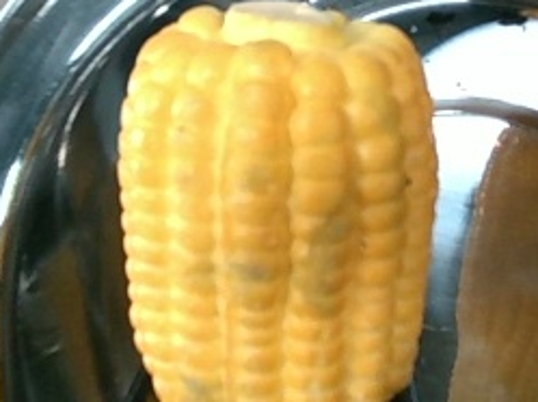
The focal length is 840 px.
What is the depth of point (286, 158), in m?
0.113
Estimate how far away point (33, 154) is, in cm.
20.1
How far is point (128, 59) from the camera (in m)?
0.196
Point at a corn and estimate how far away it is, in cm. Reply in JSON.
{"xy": [271, 221], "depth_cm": 11.3}
